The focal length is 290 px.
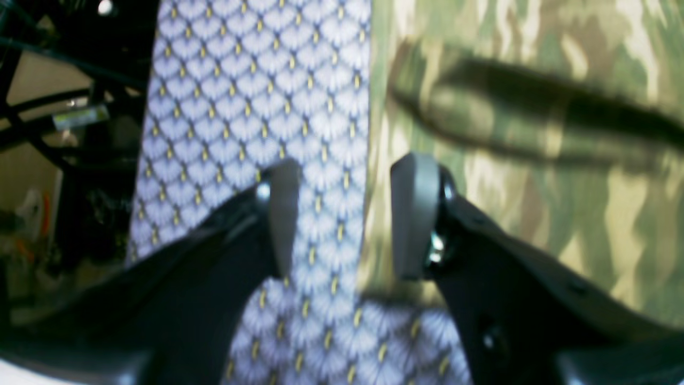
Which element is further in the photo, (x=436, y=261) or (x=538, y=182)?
(x=538, y=182)

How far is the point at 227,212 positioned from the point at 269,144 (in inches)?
6.76

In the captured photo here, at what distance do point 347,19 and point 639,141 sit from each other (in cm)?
21.7

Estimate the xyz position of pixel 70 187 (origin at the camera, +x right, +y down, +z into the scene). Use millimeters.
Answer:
(-932, -26, 960)

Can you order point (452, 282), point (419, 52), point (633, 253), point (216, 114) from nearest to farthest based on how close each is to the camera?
1. point (452, 282)
2. point (633, 253)
3. point (419, 52)
4. point (216, 114)

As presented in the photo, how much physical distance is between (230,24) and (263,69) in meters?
0.067

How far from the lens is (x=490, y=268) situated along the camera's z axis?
0.071 meters

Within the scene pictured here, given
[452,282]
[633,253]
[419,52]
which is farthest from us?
[419,52]

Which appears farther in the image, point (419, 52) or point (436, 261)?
point (419, 52)

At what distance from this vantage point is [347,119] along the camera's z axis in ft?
0.740

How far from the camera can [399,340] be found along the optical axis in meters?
0.193

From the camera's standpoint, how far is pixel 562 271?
0.202 ft

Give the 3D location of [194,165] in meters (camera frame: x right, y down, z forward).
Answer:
(-0.141, -0.027, 0.266)

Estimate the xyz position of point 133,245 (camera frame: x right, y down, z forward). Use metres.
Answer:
(-0.203, 0.047, 0.273)

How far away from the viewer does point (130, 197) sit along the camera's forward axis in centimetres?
87.6

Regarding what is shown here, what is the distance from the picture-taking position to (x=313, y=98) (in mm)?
237

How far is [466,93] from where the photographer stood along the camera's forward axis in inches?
7.83

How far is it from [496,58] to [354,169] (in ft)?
0.404

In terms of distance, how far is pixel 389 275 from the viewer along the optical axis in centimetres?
20.0

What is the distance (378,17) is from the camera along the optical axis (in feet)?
0.752

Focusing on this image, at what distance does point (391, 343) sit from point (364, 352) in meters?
0.020

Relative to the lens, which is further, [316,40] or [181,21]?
[181,21]

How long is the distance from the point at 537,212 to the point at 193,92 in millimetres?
304
